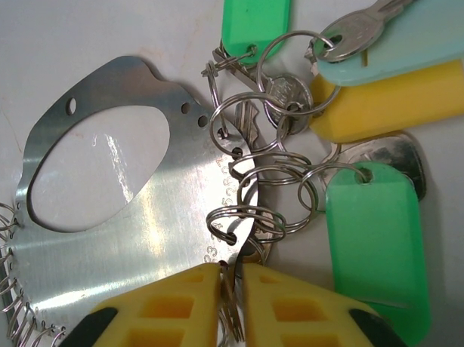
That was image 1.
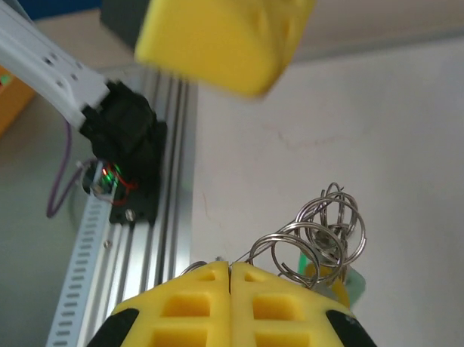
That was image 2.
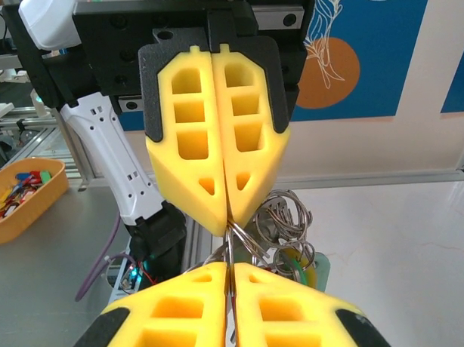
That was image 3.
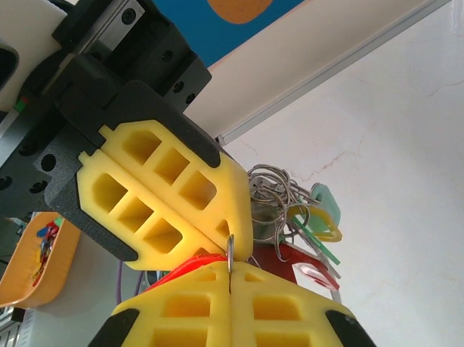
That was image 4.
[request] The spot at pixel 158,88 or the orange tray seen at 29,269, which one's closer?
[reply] the spot at pixel 158,88
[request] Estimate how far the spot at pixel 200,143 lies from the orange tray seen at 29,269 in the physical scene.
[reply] 33.3 in
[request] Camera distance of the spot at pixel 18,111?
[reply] 3.9 in
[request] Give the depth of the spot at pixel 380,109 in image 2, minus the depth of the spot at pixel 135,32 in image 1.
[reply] 14.0 in
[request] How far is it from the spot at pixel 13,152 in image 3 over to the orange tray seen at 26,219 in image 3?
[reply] 42.2 in
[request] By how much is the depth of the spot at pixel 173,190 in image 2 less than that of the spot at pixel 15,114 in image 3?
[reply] 26.1 in
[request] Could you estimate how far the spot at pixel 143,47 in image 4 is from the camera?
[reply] 4.7 in
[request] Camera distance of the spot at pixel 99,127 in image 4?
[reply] 3.7 in
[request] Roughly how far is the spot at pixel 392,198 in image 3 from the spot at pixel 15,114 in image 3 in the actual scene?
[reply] 51.5 in
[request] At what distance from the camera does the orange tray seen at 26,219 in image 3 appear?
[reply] 24.8 in
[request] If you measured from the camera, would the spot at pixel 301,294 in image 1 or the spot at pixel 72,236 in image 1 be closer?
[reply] the spot at pixel 301,294 in image 1
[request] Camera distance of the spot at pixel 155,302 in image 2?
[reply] 2.6 in
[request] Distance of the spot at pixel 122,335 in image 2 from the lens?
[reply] 2.2 in
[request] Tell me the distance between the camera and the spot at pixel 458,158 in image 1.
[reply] 2.8 in
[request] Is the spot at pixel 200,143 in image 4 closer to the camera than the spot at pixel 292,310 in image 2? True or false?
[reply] false
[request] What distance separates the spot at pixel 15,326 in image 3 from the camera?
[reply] 18.6 in
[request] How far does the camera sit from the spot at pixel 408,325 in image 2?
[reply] 12.1 in
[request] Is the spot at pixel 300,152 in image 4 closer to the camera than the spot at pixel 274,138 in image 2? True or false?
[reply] false
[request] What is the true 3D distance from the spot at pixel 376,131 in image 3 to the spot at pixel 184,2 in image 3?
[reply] 29.1 in
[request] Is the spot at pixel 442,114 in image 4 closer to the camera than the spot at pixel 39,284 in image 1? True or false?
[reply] false
